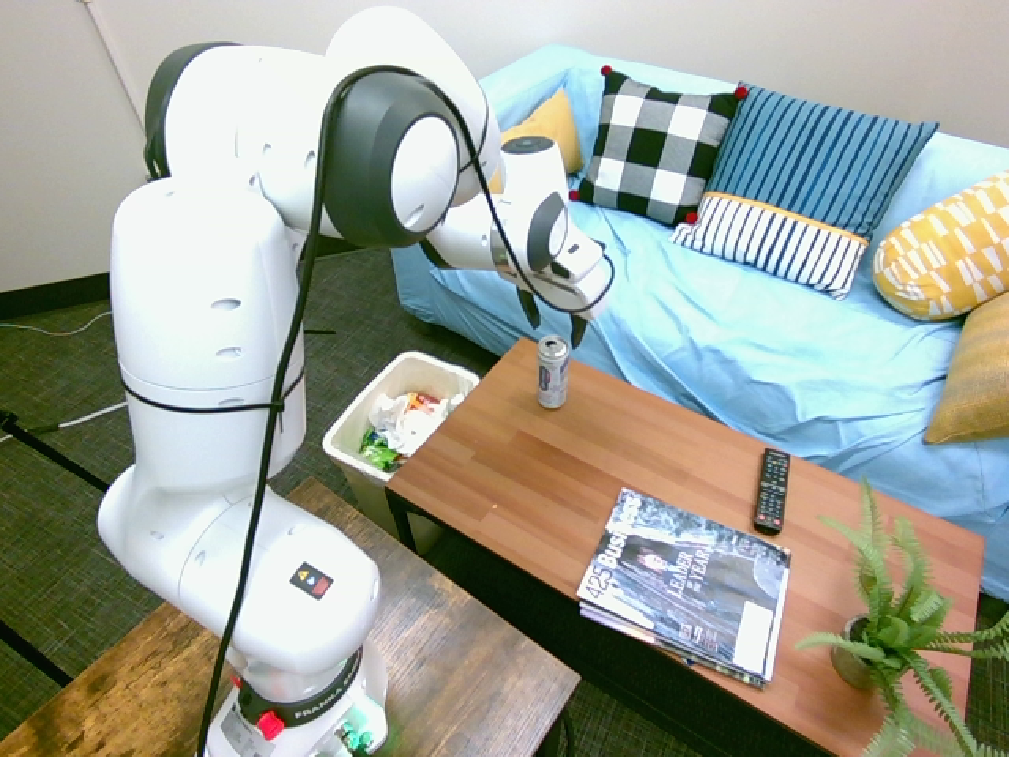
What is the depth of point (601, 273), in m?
0.877
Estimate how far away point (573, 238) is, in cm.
86.9
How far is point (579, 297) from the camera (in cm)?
89.4
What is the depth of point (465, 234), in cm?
76.2
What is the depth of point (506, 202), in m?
0.752
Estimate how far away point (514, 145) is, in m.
0.772
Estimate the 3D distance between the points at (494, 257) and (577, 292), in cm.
17.2
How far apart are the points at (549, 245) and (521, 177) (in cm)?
8.9
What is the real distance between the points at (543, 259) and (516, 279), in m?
0.224
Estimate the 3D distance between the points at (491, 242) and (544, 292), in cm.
21.3
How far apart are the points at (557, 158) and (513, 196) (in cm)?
8.4
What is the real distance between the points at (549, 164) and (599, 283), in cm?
18.6
